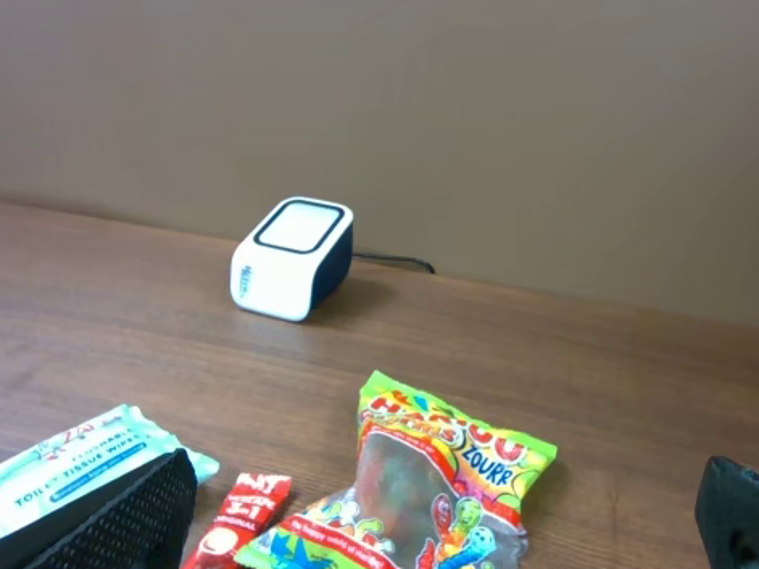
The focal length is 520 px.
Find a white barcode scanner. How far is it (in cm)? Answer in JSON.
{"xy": [292, 257], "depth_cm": 49.5}
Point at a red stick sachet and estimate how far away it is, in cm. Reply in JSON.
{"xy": [260, 492], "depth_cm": 30.6}
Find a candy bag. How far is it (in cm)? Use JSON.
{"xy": [421, 524], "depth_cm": 27.4}
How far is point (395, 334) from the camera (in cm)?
50.7
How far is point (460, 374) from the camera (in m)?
0.455
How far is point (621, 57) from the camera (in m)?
0.514
